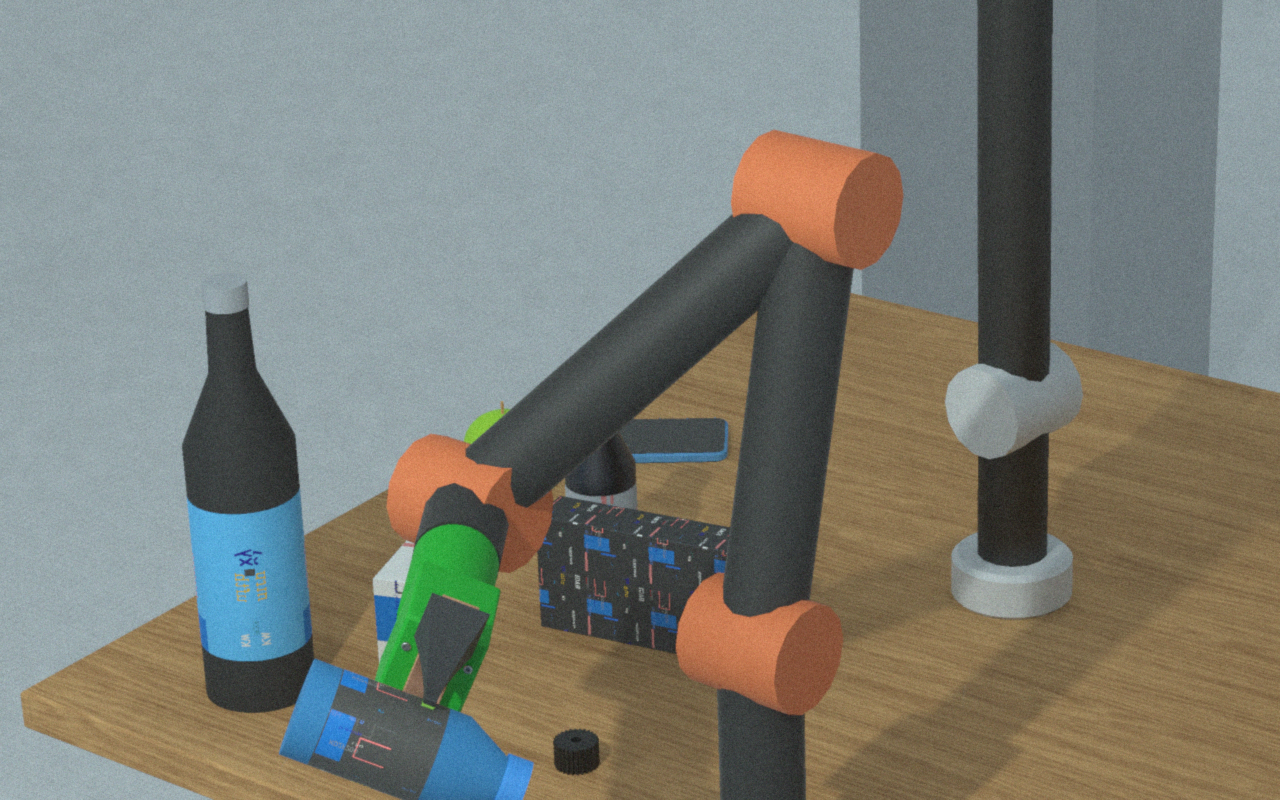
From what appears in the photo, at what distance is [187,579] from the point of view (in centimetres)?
414.3

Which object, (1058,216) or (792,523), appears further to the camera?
(1058,216)

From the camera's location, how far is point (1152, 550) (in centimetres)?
241.0

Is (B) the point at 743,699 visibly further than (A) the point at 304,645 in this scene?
No

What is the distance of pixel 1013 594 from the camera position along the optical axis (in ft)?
7.560

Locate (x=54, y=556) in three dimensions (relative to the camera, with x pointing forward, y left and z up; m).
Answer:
(4.217, 0.754, -0.201)

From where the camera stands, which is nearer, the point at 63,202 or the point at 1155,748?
the point at 1155,748

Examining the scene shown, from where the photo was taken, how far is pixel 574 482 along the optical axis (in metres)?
2.335

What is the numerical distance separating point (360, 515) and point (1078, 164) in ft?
5.796

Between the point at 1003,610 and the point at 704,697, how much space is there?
0.234m

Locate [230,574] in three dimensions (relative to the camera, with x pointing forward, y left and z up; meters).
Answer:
(2.190, 0.274, -0.117)

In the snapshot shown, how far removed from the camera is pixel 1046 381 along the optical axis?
226.8 cm

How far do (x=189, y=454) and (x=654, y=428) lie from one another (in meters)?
0.547

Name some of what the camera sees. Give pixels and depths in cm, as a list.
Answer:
- bottle (397, 742): 165.3 cm

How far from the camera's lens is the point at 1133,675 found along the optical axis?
2.237 m

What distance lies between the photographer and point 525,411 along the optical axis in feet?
6.193

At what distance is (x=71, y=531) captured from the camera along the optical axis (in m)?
4.284

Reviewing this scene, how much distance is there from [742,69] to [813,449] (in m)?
4.157
